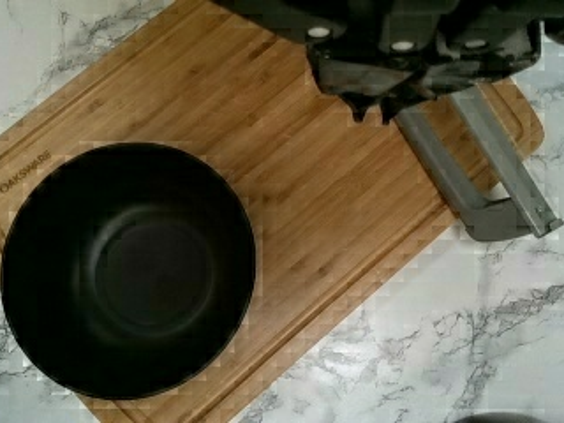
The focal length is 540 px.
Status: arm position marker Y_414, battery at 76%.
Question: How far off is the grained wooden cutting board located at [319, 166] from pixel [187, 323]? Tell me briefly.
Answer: distance from pixel [187, 323] to the grained wooden cutting board located at [319, 166] is roughly 160mm

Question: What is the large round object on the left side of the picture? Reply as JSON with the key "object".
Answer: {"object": "bowl"}

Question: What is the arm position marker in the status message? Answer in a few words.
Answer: Y_414

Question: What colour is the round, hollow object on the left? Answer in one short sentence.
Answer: It is black.

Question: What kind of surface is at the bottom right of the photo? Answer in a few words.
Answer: White marble-patterned surface with grey veins

